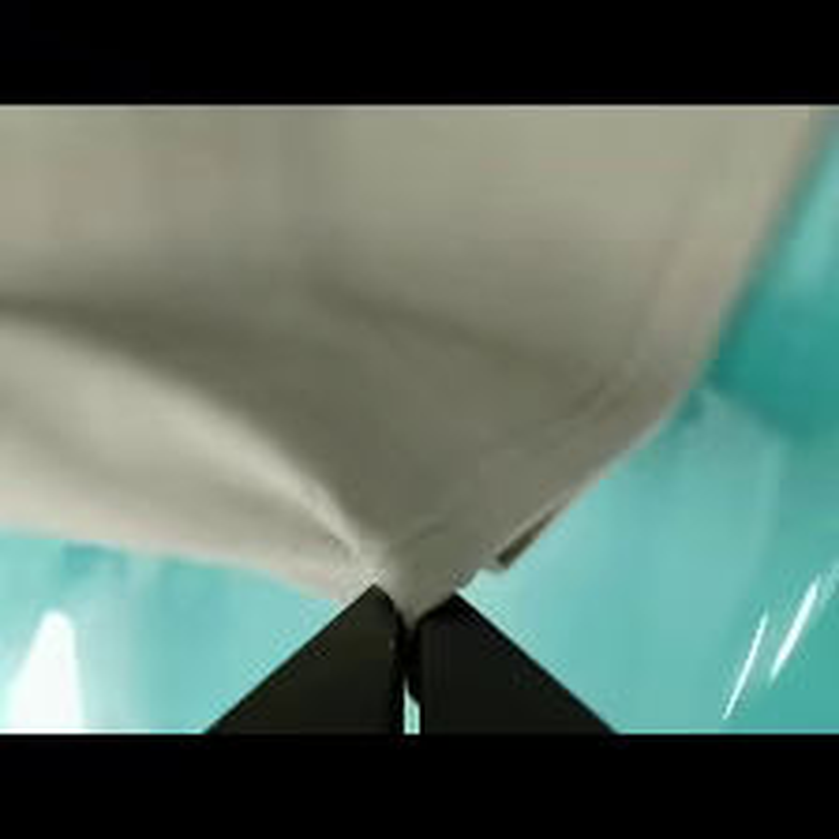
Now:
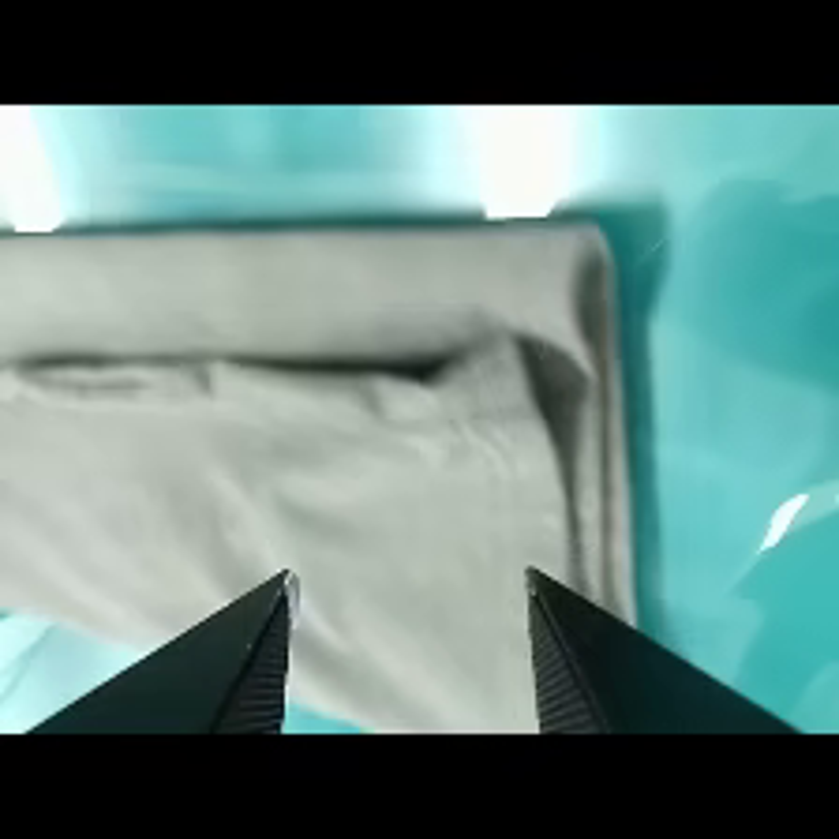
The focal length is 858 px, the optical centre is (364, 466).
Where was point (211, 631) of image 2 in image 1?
on the gripper
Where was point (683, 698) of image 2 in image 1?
on the gripper
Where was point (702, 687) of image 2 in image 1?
on the gripper
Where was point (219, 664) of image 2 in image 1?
on the gripper
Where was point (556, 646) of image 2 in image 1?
on the gripper
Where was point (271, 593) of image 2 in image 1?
on the gripper
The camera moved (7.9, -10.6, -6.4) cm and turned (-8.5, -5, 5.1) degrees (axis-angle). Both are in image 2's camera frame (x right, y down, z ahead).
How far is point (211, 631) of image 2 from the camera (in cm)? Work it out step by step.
Same point in image 1: it moves with the camera, so can't triangulate
Depth ≈ 13.4 cm
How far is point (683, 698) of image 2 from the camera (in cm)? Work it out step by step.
Same point in image 1: it moves with the camera, so can't triangulate
Depth ≈ 11.6 cm
